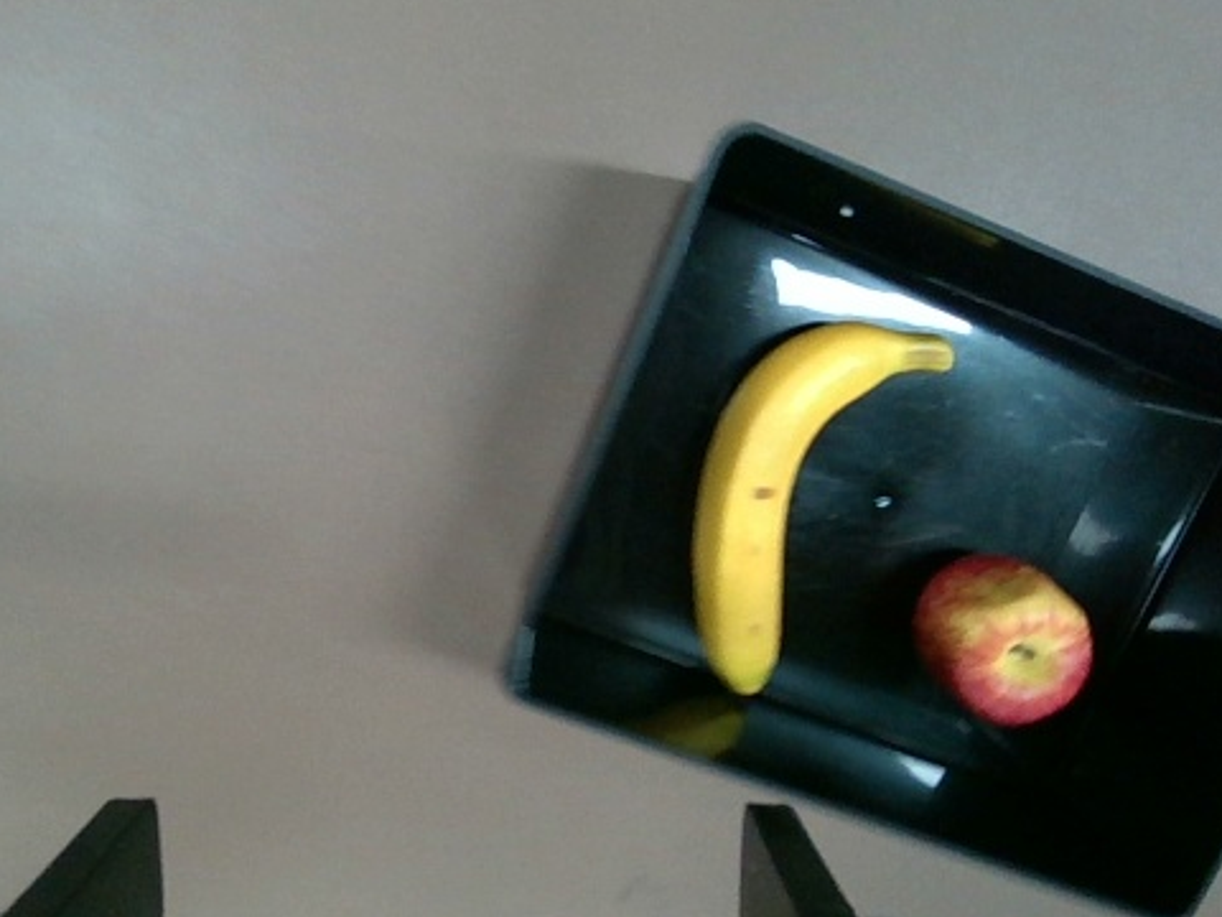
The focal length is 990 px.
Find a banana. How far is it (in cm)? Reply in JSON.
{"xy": [818, 370], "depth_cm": 43.5}
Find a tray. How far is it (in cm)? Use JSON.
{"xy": [1118, 439], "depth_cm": 47.7}
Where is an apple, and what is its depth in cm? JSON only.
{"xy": [999, 630], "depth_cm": 42.9}
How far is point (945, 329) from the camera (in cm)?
46.8
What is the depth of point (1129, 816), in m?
0.457
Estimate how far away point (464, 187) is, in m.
0.455
